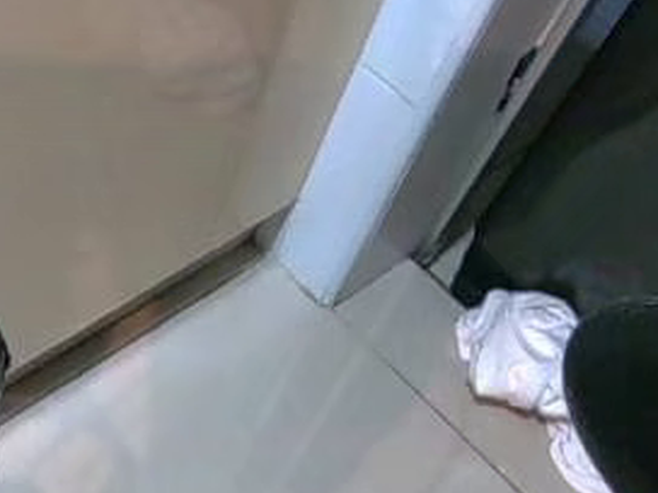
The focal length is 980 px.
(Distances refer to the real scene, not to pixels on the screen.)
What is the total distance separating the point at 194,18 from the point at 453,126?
0.344 meters

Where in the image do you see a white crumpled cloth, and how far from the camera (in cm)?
(521, 375), 104.3 cm

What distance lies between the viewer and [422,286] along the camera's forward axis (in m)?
1.140

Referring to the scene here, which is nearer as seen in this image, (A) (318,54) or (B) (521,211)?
(A) (318,54)

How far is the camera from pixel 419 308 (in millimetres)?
1121

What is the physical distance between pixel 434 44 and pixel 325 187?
0.679ft

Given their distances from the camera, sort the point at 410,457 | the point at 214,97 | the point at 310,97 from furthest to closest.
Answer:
the point at 410,457 → the point at 310,97 → the point at 214,97

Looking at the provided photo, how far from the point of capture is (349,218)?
3.220ft

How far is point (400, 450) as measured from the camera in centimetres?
100.9

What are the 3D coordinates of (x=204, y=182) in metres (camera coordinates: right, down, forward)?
(-0.108, -0.054, 0.831)

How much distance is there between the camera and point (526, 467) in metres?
1.047

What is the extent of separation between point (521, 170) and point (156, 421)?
46.2 cm

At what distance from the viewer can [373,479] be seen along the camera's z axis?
0.981 m

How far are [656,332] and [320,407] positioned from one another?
3.050ft

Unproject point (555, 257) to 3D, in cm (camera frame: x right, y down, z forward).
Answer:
(24.2, 1.3, 109.8)

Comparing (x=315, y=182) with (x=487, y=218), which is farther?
(x=487, y=218)

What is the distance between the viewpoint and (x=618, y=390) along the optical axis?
94mm

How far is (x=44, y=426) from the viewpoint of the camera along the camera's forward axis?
0.897 meters
